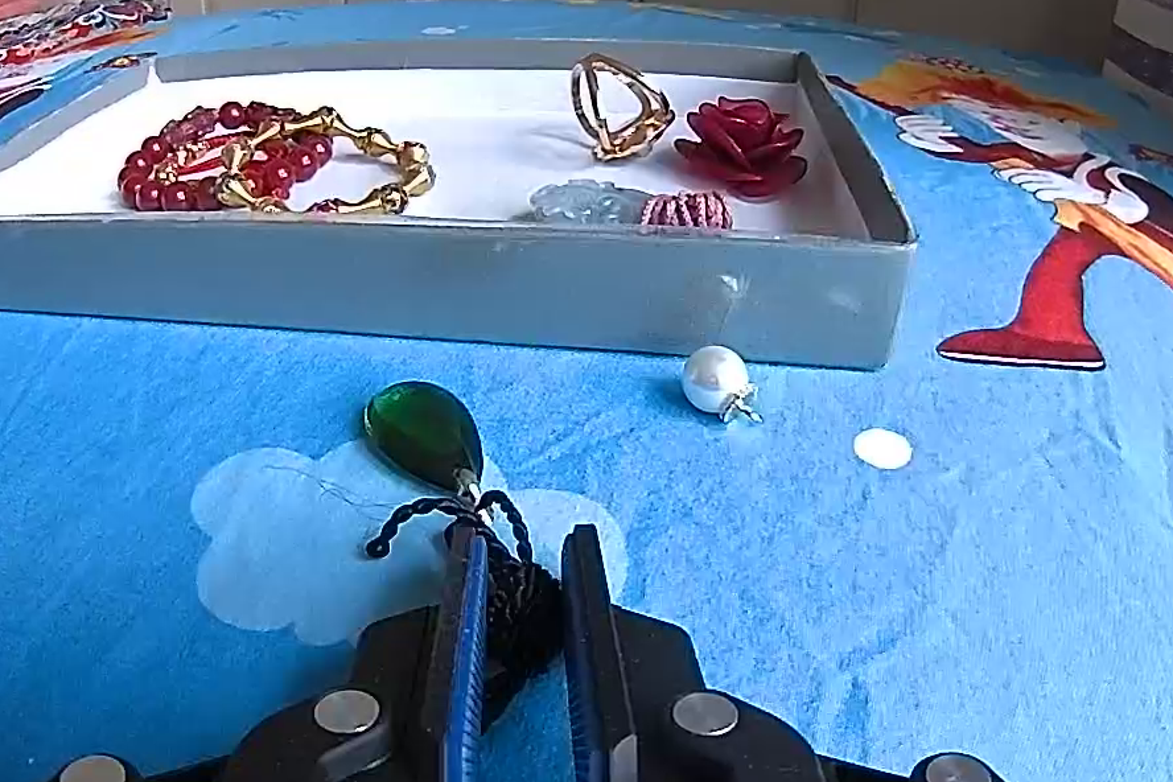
Query: Getting the shallow grey tray near (782, 300) to the blue cartoon cloth near (1149, 526) means moving it which way on screen, right or left?
Result: right
Query: which direction does the blue cartoon cloth near (1149, 526) need to be dragged to reach the jade pendant near (423, 431), right or left?
Result: left
Query: Which way in the image, up or down, should the robot move the shallow grey tray near (782, 300) to put it at the blue cartoon cloth near (1149, 526)?
Result: down
Query: To get the shallow grey tray near (782, 300) to the jade pendant near (423, 431), which way does it have to go in the frame: down or up?
Result: down
Query: Is the jade pendant near (423, 431) wider than 0.8 cm across?
Result: yes
